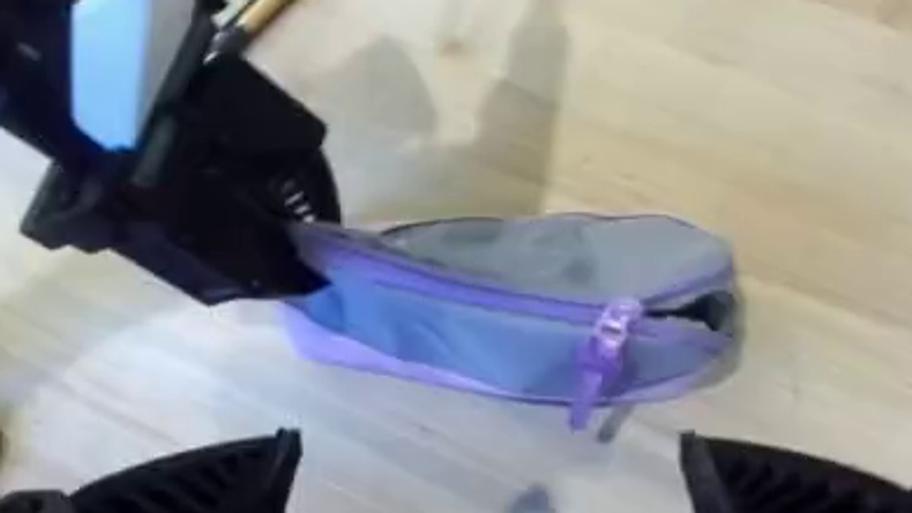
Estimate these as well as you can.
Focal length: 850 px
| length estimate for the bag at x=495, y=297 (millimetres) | 214 |
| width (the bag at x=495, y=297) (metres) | 0.083 |
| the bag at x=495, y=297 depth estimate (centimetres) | 34.4 |
